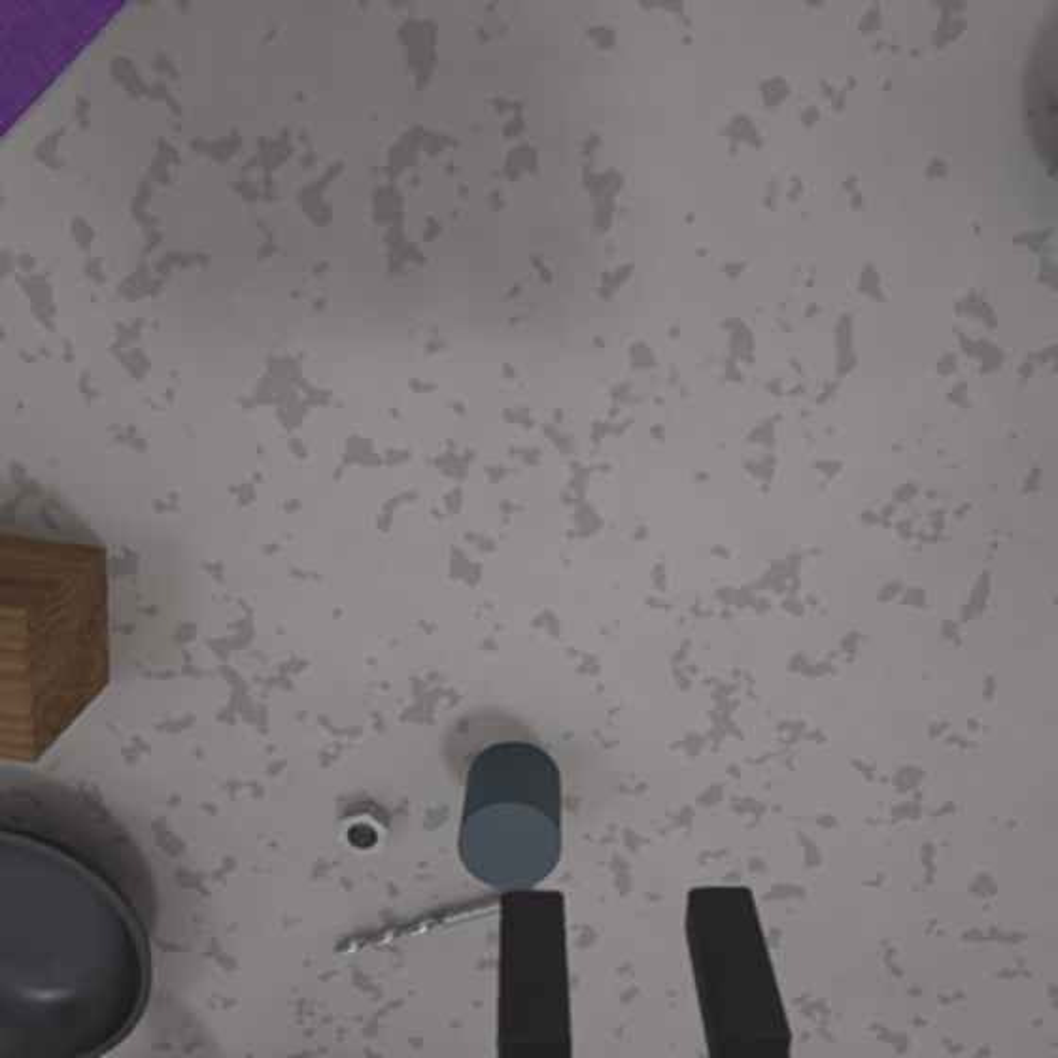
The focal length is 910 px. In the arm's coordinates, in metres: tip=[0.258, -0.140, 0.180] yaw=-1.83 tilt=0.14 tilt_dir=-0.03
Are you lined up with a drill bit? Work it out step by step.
Drill bit: pixel (424, 924)
Where the gripper would land: (588, 541)
Gap right in the picture ~ -0.047 m
Gap up in the picture ~ -0.115 m
Picture right, in the arm's axes = (cos(yaw), sin(yaw)) = (cos(-1.83), sin(-1.83)) = (-0.256, -0.967)
Picture up, in the arm's axes = (-sin(yaw), cos(yaw)) = (0.967, -0.256)
Move = gap right * picture right + gap up * picture up = -0.047 * (-0.256, -0.967) + (-0.115) * (0.967, -0.256) = (-0.099, 0.075) m
Target = tip + move = (0.258, -0.140) + (-0.099, 0.075) = (0.159, -0.065) m
Distance to move = sqrt((-0.099)**2 + 0.075**2) = 0.124 m
Lined up (within 0.02 m)? 0.124 >= 0.02, so no
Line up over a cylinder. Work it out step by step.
Cylinder: pixel (511, 817)
Where the gripper would land: (588, 541)
Gap right in the picture ~ -0.020 m
Gap up in the picture ~ -0.060 m
Picture right, in the arm's axes = (cos(yaw), sin(yaw)) = (cos(-1.83), sin(-1.83)) = (-0.256, -0.967)
Picture up, in the arm's axes = (-sin(yaw), cos(yaw)) = (0.967, -0.256)
Move = gap right * picture right + gap up * picture up = -0.020 * (-0.256, -0.967) + (-0.060) * (0.967, -0.256) = (-0.053, 0.035) m
Target = tip + move = (0.258, -0.140) + (-0.053, 0.035) = (0.205, -0.105) m
Distance to move = sqrt((-0.053)**2 + 0.035**2) = 0.064 m
Lined up before the move (within 0.02 m)? 0.064 >= 0.02, so no
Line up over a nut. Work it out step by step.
Nut: pixel (358, 837)
Where the gripper would land: (588, 541)
Gap right in the picture ~ -0.064 m
Gap up in the picture ~ -0.085 m
Picture right, in the arm's axes = (cos(yaw), sin(yaw)) = (cos(-1.83), sin(-1.83)) = (-0.256, -0.967)
Picture up, in the arm's axes = (-sin(yaw), cos(yaw)) = (0.967, -0.256)
Move = gap right * picture right + gap up * picture up = -0.064 * (-0.256, -0.967) + (-0.085) * (0.967, -0.256) = (-0.066, 0.084) m
Target = tip + move = (0.258, -0.140) + (-0.066, 0.084) = (0.192, -0.056) m
Distance to move = sqrt((-0.066)**2 + 0.084**2) = 0.107 m
Lined up before the move (within 0.02 m)? 0.107 >= 0.02, so no
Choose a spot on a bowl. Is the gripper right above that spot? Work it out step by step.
Bowl: pixel (67, 953)
Where the gripper would land: (588, 541)
Gap right in the picture ~ -0.153 m
Gap up in the picture ~ -0.124 m
Picture right, in the arm's axes = (cos(yaw), sin(yaw)) = (cos(-1.83), sin(-1.83)) = (-0.256, -0.967)
Picture up, in the arm's axes = (-sin(yaw), cos(yaw)) = (0.967, -0.256)
Move = gap right * picture right + gap up * picture up = -0.153 * (-0.256, -0.967) + (-0.124) * (0.967, -0.256) = (-0.081, 0.180) m
Target = tip + move = (0.258, -0.140) + (-0.081, 0.180) = (0.177, 0.040) m
Distance to move = sqrt((-0.081)**2 + 0.180**2) = 0.197 m
Lined up (within 0.02 m)? 0.197 >= 0.02, so no
